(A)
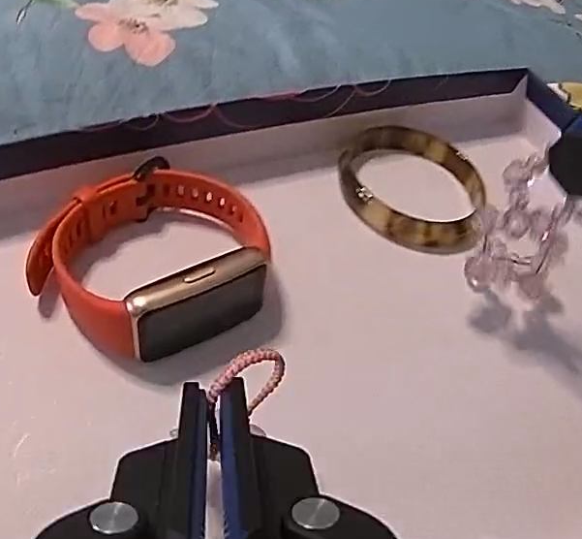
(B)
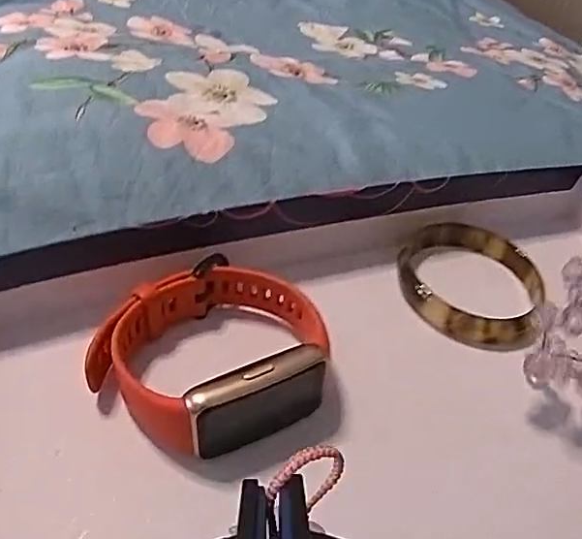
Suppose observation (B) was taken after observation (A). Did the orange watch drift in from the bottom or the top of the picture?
The top.

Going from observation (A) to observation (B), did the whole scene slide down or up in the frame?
Down.

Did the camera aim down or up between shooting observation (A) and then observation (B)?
Up.

